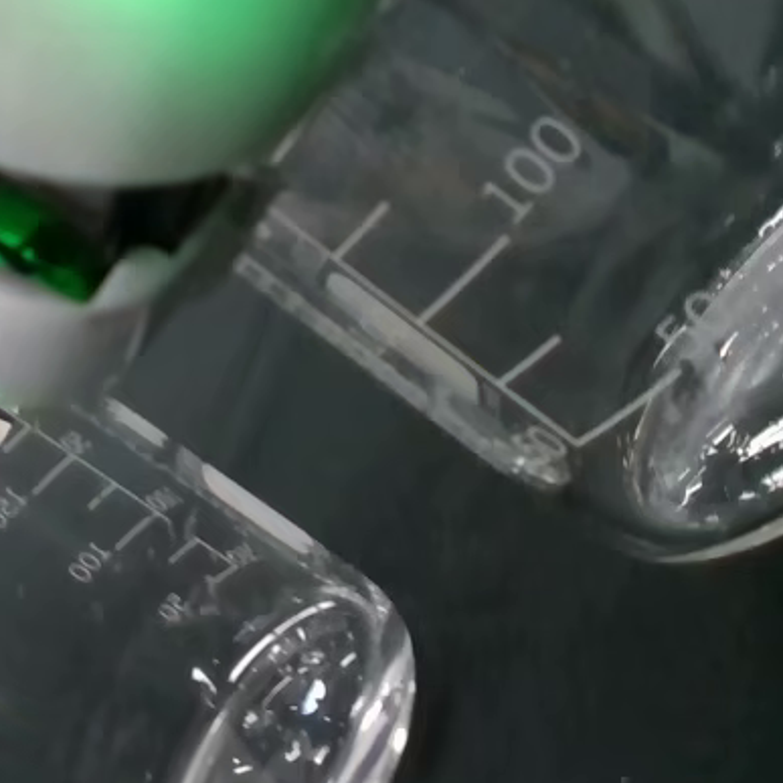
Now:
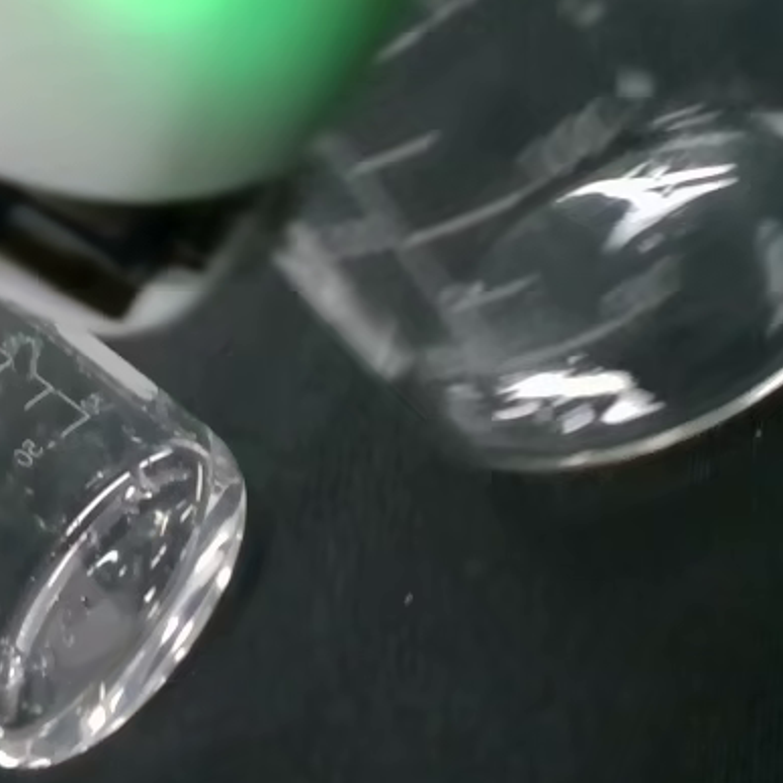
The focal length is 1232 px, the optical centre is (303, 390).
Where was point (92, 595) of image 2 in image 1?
[252, 763]
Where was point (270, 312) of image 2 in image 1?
[412, 441]
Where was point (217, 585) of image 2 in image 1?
[391, 755]
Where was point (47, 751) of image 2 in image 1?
out of view
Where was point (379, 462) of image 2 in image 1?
[564, 612]
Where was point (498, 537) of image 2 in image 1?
[726, 705]
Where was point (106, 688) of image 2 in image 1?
out of view
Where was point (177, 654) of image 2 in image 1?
out of view
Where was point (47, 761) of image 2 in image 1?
out of view
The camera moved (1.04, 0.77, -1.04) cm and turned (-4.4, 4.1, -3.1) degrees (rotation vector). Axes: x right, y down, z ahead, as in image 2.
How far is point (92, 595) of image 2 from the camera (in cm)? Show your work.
Same point in image 1: (252, 763)
Lens distortion: small
Without the rotation = (252, 763) rotated by (4.4, -4.1, 3.1) degrees = (148, 658)
Disparity in y = 658 - 595 = 63 px
Pixels from centre = 658 - 390 = 268 px
Depth = (focal length * move down - pixels from centre * move ahead) / disparity = (1232 * 0.77 - 268 * (-1.04)) / 63 = (948.64 - (-278.72)) / 63 = 1227.36 / 63 = 19.5 cm
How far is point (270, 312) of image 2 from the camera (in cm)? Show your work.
Same point in image 1: (412, 441)
Lens distortion: small
Without the rotation = (412, 441) rotated by (4.4, -4.1, 3.1) degrees = (323, 350)
Disparity in x = 323 - 270 = 53 px
Pixels from centre = 323 - 303 = 20 px
Depth = (focal length * move right - pixels from centre * move ahead) / disparity = (1232 * 1.04 - 20 * (-1.04)) / 53 = (1281.28 - (-20.8)) / 53 = 1302.08 / 53 = 24.6 cm
